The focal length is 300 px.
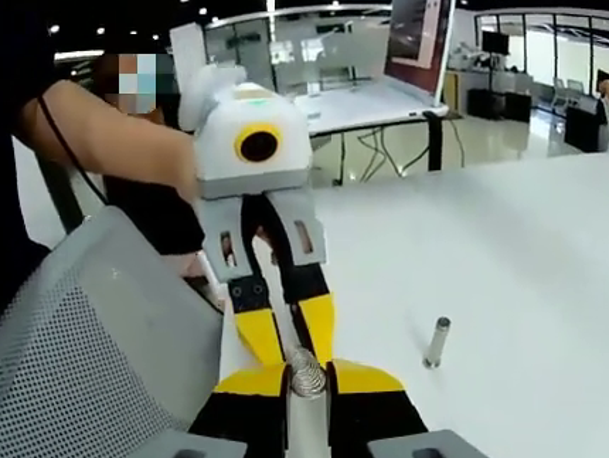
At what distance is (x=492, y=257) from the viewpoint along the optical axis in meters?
0.337

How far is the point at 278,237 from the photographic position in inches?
7.94

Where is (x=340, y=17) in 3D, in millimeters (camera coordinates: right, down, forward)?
(685, -3908, 4537)

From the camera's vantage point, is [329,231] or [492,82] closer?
[329,231]

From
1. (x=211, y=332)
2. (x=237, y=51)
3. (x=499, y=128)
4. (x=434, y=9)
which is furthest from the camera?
(x=237, y=51)

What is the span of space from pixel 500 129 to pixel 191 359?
4751 mm

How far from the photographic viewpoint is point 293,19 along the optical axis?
4586 mm

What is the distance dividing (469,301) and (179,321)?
0.302 m

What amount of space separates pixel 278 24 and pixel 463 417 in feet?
19.641

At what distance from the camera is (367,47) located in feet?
15.502

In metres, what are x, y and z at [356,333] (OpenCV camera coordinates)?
(0.051, 0.103, 0.280)

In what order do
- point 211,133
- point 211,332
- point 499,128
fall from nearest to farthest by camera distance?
point 211,133
point 211,332
point 499,128

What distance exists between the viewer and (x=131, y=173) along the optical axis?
0.264 metres

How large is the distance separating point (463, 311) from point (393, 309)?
78mm

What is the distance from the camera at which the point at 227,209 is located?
0.194m

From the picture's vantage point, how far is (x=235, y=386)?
0.087 meters

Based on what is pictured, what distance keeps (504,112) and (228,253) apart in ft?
17.272

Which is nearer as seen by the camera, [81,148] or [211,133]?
[211,133]

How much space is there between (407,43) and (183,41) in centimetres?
558.6

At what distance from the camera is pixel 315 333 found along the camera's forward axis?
0.158 meters

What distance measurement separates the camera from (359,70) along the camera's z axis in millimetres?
4907

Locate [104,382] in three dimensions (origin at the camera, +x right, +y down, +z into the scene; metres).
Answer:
(-0.146, 0.112, 0.162)
